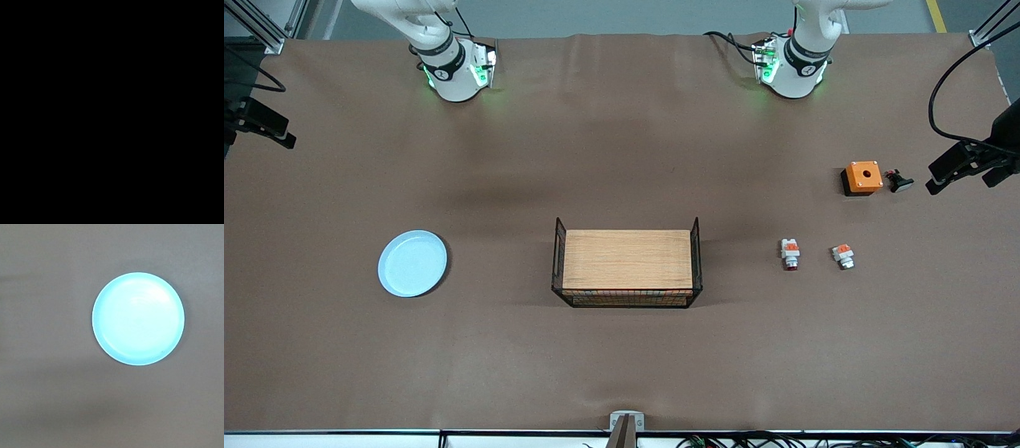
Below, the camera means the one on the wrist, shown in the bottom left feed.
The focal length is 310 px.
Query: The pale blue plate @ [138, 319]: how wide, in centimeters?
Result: approx. 18.6 cm
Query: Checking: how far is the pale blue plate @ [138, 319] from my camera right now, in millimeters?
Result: approx. 631 mm
